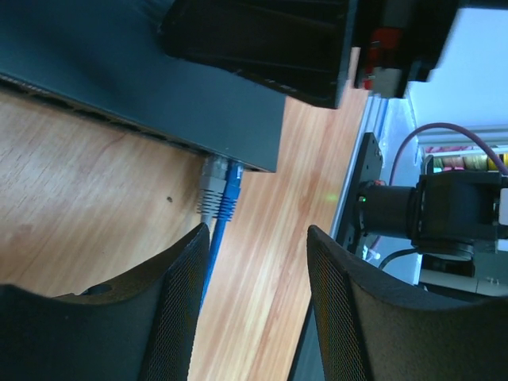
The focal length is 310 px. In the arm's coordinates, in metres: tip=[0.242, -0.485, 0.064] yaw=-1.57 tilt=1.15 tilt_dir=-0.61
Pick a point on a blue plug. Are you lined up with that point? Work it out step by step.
Blue plug: at (232, 190)
Spot straight below the gripper: (186, 226)
Offset right in the image ≈ 0.022 m
Offset up in the image ≈ 0.021 m
Image right, in the arm's axes = (cos(yaw), sin(yaw)) = (cos(-1.57), sin(-1.57)) = (0.001, -1.000)
Image up, in the arm's axes = (-sin(yaw), cos(yaw)) = (1.000, 0.001)
Move = offset right × image right + offset up × image up = 0.022 × (0.001, -1.000) + 0.021 × (1.000, 0.001) = (0.021, -0.022) m
Target = tip + move = (0.242, -0.485) + (0.021, -0.022) = (0.263, -0.507) m
Distance to move = √(0.021² + (-0.022)²) = 0.030 m
Lined up (within 0.02 m)? 0.030 ≥ 0.02, so no
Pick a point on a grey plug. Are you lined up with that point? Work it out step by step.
Grey plug: at (212, 185)
Spot straight below the gripper: (186, 226)
Offset right in the image ≈ 0.004 m
Offset up in the image ≈ 0.024 m
Image right, in the arm's axes = (cos(yaw), sin(yaw)) = (cos(-1.57), sin(-1.57)) = (0.001, -1.000)
Image up, in the arm's axes = (-sin(yaw), cos(yaw)) = (1.000, 0.001)
Move = offset right × image right + offset up × image up = 0.004 × (0.001, -1.000) + 0.024 × (1.000, 0.001) = (0.024, -0.004) m
Target = tip + move = (0.242, -0.485) + (0.024, -0.004) = (0.266, -0.489) m
Distance to move = √(0.024² + (-0.004)²) = 0.024 m
Lined up (within 0.02 m)? 0.024 ≥ 0.02, so no
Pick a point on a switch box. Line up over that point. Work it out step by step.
Switch box: at (143, 87)
Spot straight below the gripper: (186, 226)
Offset right in the image ≈ -0.046 m
Offset up in the image ≈ 0.064 m
Image right, in the arm's axes = (cos(yaw), sin(yaw)) = (cos(-1.57), sin(-1.57)) = (0.001, -1.000)
Image up, in the arm's axes = (-sin(yaw), cos(yaw)) = (1.000, 0.001)
Move = offset right × image right + offset up × image up = -0.046 × (0.001, -1.000) + 0.064 × (1.000, 0.001) = (0.064, 0.046) m
Target = tip + move = (0.242, -0.485) + (0.064, 0.046) = (0.306, -0.439) m
Distance to move = √(0.064² + 0.046²) = 0.079 m
Lined up to begin with (within 0.02 m)? 0.079 ≥ 0.02, so no
